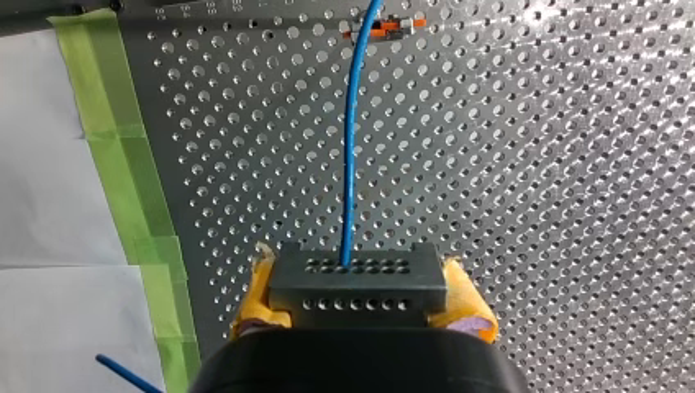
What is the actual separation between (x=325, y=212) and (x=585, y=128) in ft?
0.769

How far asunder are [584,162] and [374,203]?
185 millimetres

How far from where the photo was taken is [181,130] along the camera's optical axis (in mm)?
416

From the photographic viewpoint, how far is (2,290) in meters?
0.476

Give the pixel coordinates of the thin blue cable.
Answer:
[351,148]

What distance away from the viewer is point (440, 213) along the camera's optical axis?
44.6cm

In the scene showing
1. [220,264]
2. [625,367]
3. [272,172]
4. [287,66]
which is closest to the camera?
[287,66]

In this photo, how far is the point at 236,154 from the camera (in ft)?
1.390

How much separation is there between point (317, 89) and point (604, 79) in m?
0.234

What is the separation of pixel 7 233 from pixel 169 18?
253mm

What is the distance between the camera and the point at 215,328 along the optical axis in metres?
0.487

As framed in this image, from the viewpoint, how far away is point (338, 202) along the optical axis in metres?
0.441

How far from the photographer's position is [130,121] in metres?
0.413

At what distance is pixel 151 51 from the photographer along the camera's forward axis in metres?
0.393

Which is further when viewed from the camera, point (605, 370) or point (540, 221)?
point (605, 370)

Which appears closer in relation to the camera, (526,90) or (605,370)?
(526,90)

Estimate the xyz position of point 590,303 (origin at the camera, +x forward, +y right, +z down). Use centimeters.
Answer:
(48.2, 23.4, 9.1)

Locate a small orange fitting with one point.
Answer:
(386,30)

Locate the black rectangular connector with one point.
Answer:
(358,277)

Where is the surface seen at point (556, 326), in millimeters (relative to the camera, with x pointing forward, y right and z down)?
(491, 205, 115)
